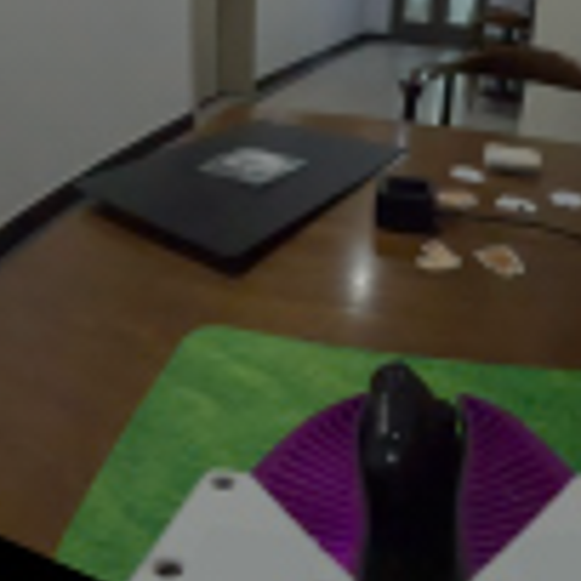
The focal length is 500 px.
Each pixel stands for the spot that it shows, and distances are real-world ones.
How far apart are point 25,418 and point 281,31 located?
440.2 centimetres

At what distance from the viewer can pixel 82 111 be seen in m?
2.037

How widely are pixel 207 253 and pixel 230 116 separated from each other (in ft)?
1.268

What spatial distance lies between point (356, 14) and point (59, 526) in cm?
692.6

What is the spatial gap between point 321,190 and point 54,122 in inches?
74.23

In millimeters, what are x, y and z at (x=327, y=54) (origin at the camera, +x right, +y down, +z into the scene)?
(335, -2682, 5260)

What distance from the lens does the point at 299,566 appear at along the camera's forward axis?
81mm

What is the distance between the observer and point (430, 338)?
0.979 feet

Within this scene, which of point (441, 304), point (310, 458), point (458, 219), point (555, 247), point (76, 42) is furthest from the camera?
point (76, 42)

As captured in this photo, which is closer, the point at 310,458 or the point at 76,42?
the point at 310,458

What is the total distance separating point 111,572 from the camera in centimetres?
17.5

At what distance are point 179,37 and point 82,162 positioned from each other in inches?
39.00

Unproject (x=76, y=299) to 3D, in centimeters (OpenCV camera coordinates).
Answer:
(-15.8, 1.1, 34.0)

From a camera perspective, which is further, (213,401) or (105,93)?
(105,93)

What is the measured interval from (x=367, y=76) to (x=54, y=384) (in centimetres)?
479.6

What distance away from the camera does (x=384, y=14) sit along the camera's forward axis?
6184mm

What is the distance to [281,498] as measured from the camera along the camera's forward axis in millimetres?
103

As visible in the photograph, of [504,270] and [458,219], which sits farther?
[458,219]

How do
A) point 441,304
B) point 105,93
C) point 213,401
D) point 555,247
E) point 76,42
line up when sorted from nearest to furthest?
point 213,401 < point 441,304 < point 555,247 < point 76,42 < point 105,93

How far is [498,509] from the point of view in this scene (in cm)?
9.3

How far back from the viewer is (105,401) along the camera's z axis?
262mm

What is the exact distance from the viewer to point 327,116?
705 mm

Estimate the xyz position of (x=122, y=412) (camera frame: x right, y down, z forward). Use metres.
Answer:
(-0.094, 0.068, 0.255)
